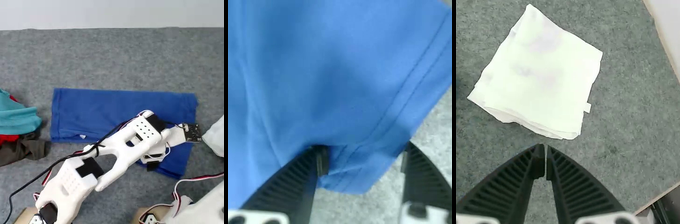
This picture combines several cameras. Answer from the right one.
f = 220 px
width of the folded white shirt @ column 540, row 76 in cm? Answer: Around 15.9 cm, I'd say.
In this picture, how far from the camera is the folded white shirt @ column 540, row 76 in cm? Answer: 30.7 cm or so.
